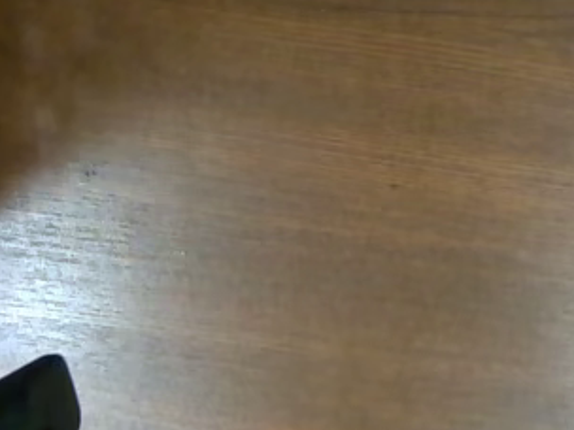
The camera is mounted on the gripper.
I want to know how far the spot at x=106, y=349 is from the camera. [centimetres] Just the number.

34.9

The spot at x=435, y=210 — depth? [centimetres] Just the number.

27.5

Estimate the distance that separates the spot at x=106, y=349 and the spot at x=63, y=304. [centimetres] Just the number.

3.3

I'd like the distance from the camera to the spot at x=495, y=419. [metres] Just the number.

0.311

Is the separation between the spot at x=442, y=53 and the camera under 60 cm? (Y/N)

Y.

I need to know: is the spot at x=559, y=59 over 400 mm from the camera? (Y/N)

N.

